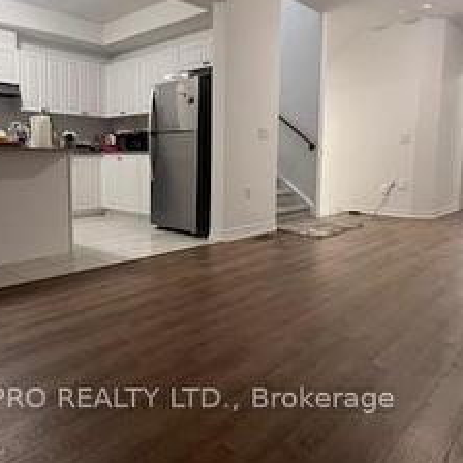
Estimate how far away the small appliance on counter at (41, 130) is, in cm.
356.4
